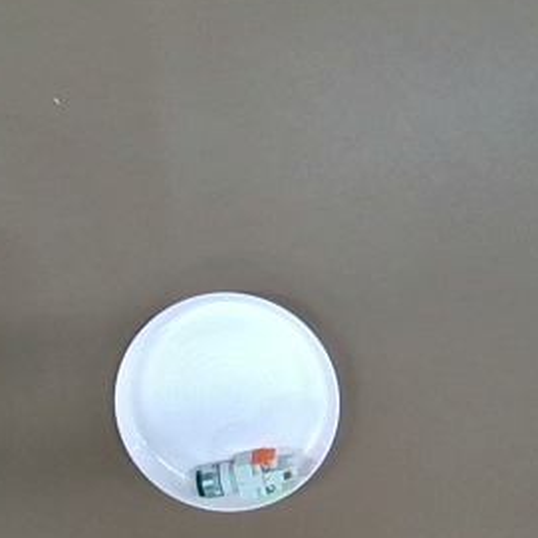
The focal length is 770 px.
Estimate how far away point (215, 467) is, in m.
0.641
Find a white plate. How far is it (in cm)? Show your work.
Location: (227, 376)
Endpoints: (116, 402), (338, 402)
Size in the image = 338 - 116 = 222 px
Real size: about 18.3 cm
Depth = focal length * real size / size in the image = 770 * 18.3 / 222 = 63.5 cm
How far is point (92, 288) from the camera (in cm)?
63.7
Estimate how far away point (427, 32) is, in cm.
59.3
